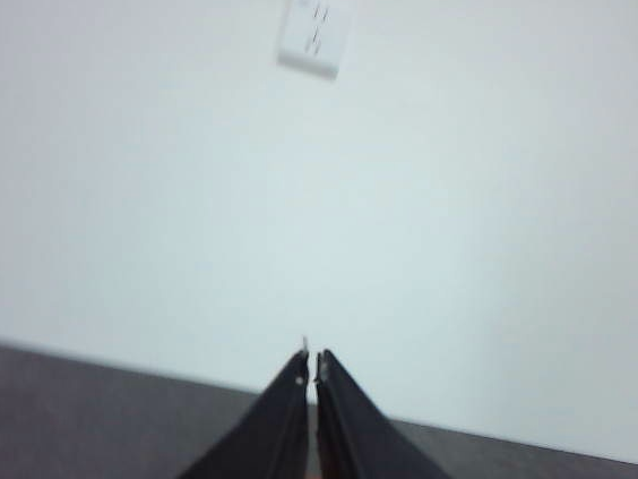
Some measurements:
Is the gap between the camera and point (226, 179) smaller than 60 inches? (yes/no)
Yes
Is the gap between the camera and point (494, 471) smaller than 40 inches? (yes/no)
Yes
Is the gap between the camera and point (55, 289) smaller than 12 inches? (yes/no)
No
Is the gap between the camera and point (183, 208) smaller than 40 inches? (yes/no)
Yes
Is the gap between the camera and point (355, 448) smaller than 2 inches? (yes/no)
No
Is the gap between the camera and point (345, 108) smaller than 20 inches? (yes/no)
No
